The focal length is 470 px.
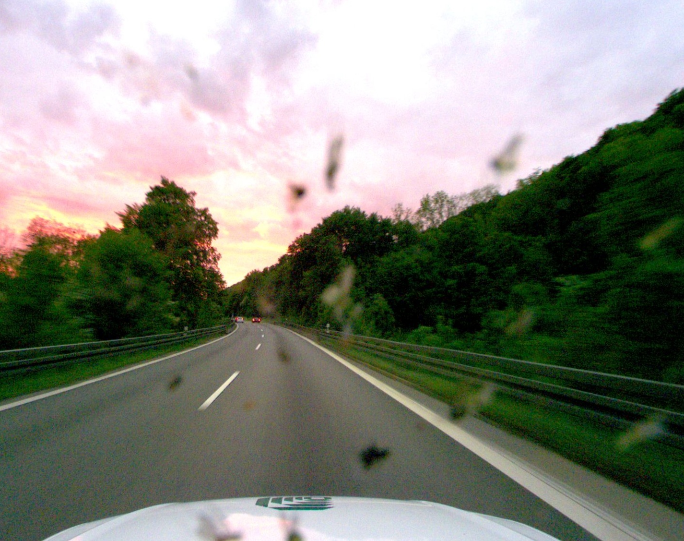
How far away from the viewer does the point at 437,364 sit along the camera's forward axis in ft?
35.1

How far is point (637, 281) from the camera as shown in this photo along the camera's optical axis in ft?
74.8

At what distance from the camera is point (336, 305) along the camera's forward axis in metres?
67.3

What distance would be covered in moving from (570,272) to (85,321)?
79.5 metres

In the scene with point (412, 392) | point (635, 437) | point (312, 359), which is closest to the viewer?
point (635, 437)

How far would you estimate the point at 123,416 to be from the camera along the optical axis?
7.16 meters

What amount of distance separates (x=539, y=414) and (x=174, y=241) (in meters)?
45.7

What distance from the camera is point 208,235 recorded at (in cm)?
5858

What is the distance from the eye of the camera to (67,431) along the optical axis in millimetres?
6172

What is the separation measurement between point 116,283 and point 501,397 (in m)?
22.3

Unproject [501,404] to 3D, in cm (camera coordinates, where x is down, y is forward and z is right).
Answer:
(207, 737, 242)

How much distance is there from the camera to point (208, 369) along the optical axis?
14794 millimetres

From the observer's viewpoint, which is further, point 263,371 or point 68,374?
point 263,371

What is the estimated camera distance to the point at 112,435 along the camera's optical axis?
5.91 meters

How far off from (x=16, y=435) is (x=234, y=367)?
10082 mm

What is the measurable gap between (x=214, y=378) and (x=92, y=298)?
48.1 feet

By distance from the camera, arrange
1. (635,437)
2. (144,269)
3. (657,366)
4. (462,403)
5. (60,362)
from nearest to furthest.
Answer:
1. (635,437)
2. (462,403)
3. (60,362)
4. (657,366)
5. (144,269)

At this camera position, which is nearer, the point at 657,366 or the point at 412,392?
the point at 412,392

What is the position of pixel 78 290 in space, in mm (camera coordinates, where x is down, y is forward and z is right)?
(1018, 23757, -14330)

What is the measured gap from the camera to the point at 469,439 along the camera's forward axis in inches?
237

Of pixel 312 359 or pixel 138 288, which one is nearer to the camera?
pixel 312 359

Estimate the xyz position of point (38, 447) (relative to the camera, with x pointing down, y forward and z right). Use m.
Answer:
(2.19, 5.28, -3.85)

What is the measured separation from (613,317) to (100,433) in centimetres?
2476
